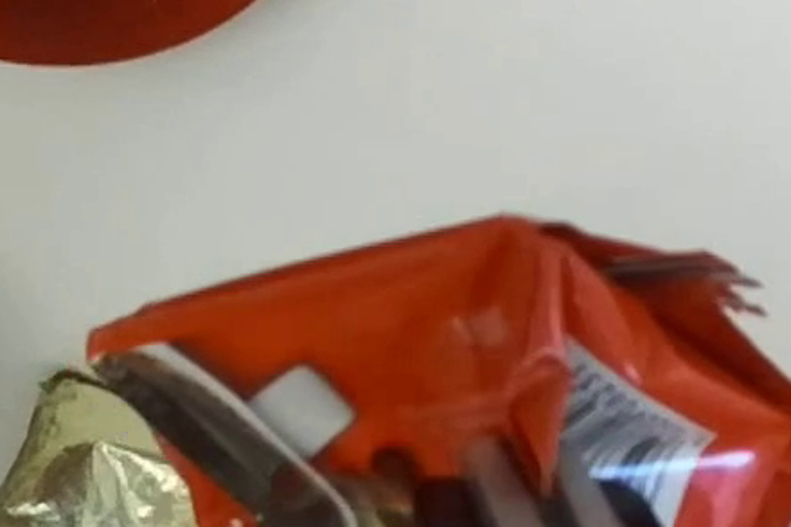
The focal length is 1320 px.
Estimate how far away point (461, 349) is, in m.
0.16
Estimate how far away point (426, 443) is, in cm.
16.5
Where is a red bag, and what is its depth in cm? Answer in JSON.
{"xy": [524, 331], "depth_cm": 15.9}
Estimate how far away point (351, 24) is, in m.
0.41
